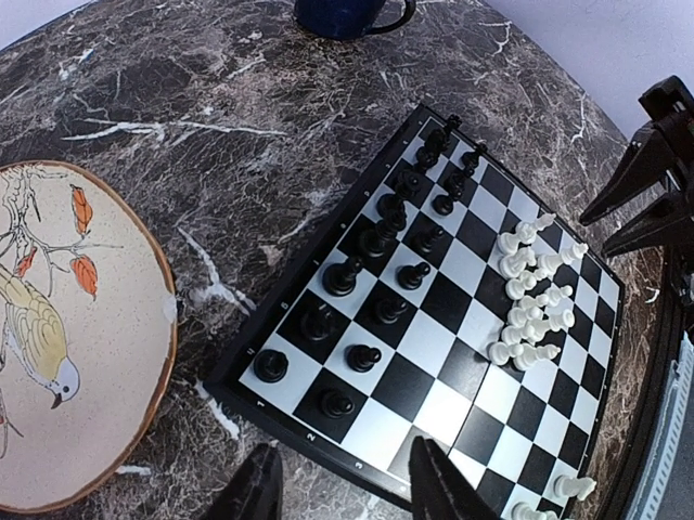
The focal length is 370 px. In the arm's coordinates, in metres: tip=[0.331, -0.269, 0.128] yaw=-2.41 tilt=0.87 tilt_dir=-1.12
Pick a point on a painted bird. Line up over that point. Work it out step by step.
Painted bird: at (33, 330)
Spot straight below the gripper: (288, 437)
Gap right in the picture ≈ -0.150 m
Gap up in the picture ≈ 0.042 m
Picture right, in the arm's axes = (cos(yaw), sin(yaw)) = (cos(-2.41), sin(-2.41)) = (-0.744, -0.668)
Picture up, in the arm's axes = (-sin(yaw), cos(yaw)) = (0.668, -0.744)
Move = gap right · picture right + gap up · picture up = -0.150 · (-0.744, -0.668) + 0.042 · (0.668, -0.744) = (0.140, 0.069) m
New position = tip + move = (0.331, -0.269) + (0.140, 0.069) = (0.471, -0.200) m
Distance to move = √(0.140² + 0.069²) = 0.156 m
Already lined up (within 0.02 m)? 0.156 ≥ 0.02, so no
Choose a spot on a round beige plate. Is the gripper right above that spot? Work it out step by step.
Round beige plate: at (88, 302)
Spot straight below the gripper: (288, 437)
Gap right in the picture ≈ -0.117 m
Gap up in the picture ≈ 0.063 m
Picture right, in the arm's axes = (cos(yaw), sin(yaw)) = (cos(-2.41), sin(-2.41)) = (-0.744, -0.668)
Picture up, in the arm's axes = (-sin(yaw), cos(yaw)) = (0.668, -0.744)
Move = gap right · picture right + gap up · picture up = -0.117 · (-0.744, -0.668) + 0.063 · (0.668, -0.744) = (0.129, 0.031) m
New position = tip + move = (0.331, -0.269) + (0.129, 0.031) = (0.460, -0.238) m
Distance to move = √(0.129² + 0.031²) = 0.133 m
Lined up (within 0.02 m)? 0.133 ≥ 0.02, so no
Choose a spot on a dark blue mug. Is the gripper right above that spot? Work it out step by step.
Dark blue mug: at (331, 18)
Spot straight below the gripper: (288, 437)
Gap right in the picture ≈ 0.018 m
Gap up in the picture ≈ 0.342 m
Picture right, in the arm's axes = (cos(yaw), sin(yaw)) = (cos(-2.41), sin(-2.41)) = (-0.744, -0.668)
Picture up, in the arm's axes = (-sin(yaw), cos(yaw)) = (0.668, -0.744)
Move = gap right · picture right + gap up · picture up = 0.018 · (-0.744, -0.668) + 0.342 · (0.668, -0.744) = (0.215, -0.266) m
New position = tip + move = (0.331, -0.269) + (0.215, -0.266) = (0.546, -0.535) m
Distance to move = √(0.215² + (-0.266)²) = 0.342 m
Lined up (within 0.02 m)? 0.342 ≥ 0.02, so no
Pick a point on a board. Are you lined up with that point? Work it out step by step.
Board: at (514, 428)
Spot straight below the gripper: (288, 437)
Gap right in the picture ≈ 0.151 m
Gap up in the picture ≈ -0.007 m (measured parallel to the ground, though from here the point appears above the landing spot)
Picture right, in the arm's axes = (cos(yaw), sin(yaw)) = (cos(-2.41), sin(-2.41)) = (-0.744, -0.668)
Picture up, in the arm's axes = (-sin(yaw), cos(yaw)) = (0.668, -0.744)
Move = gap right · picture right + gap up · picture up = 0.151 · (-0.744, -0.668) + (-0.007) · (0.668, -0.744) = (-0.117, -0.096) m
New position = tip + move = (0.331, -0.269) + (-0.117, -0.096) = (0.214, -0.365) m
Distance to move = √((-0.117)² + (-0.096)²) = 0.151 m
Lined up (within 0.02 m)? 0.151 ≥ 0.02, so no
